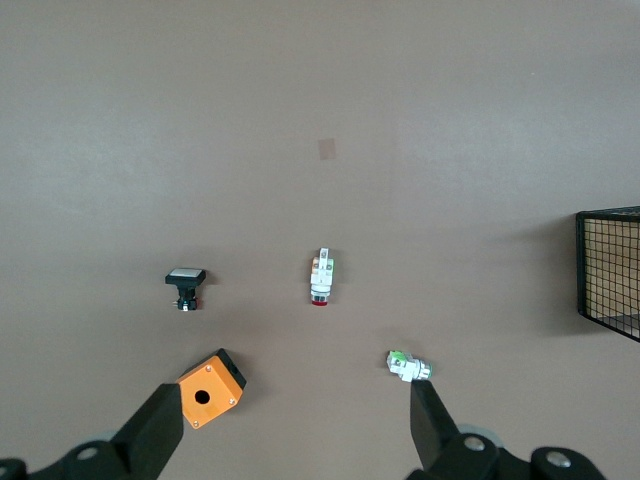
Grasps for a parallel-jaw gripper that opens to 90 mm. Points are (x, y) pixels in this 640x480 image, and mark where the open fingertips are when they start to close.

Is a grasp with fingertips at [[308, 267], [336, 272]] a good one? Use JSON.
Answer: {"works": true}

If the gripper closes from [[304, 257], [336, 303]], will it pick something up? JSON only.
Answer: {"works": true}

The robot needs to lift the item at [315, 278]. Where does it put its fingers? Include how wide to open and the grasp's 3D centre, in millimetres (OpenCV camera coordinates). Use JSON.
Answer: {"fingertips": [[305, 275], [338, 277]], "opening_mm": 49, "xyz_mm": [-1, 48, 579]}

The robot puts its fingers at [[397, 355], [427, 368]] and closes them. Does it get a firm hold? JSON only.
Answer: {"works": false, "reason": "finger_hits_object"}

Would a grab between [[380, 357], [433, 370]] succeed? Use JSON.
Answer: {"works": true}

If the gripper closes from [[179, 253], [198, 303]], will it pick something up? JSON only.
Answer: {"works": false, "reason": "slips"}

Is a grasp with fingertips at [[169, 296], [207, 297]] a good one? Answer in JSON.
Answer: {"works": true}

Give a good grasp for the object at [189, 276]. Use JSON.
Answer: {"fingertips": [[160, 281], [214, 287]]}

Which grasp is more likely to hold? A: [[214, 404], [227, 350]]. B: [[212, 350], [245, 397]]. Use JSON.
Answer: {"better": "B", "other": "finger_hits_object"}

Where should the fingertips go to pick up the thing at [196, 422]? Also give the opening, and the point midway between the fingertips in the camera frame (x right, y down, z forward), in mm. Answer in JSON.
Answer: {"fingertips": [[197, 358], [243, 396]], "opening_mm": 89, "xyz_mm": [-152, 198, 574]}

